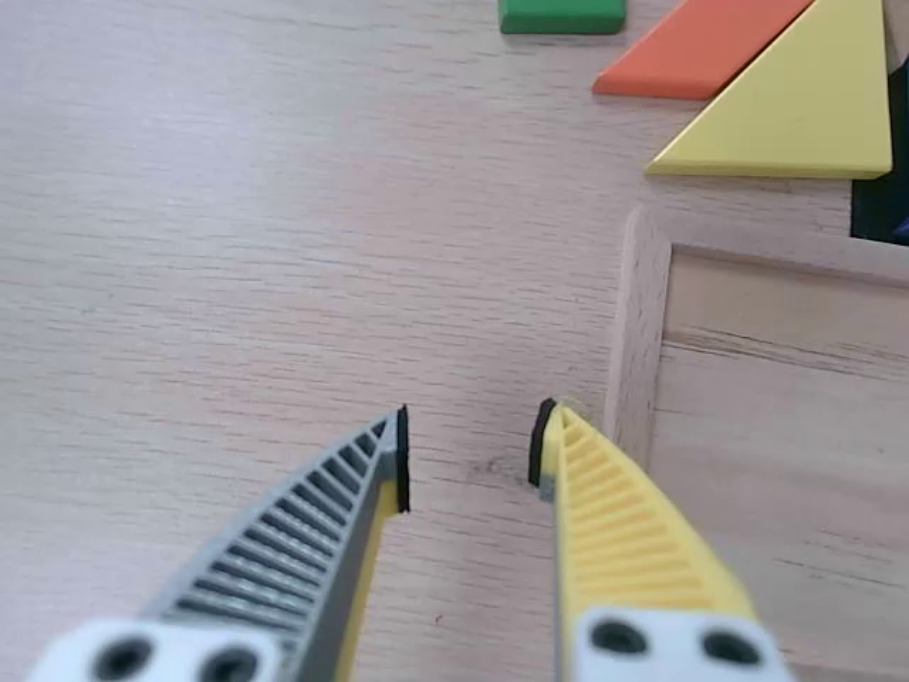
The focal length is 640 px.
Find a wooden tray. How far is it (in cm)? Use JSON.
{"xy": [639, 327], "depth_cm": 17.3}
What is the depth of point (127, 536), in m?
0.162
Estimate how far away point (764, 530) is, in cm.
16.9
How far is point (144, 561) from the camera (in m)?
0.161
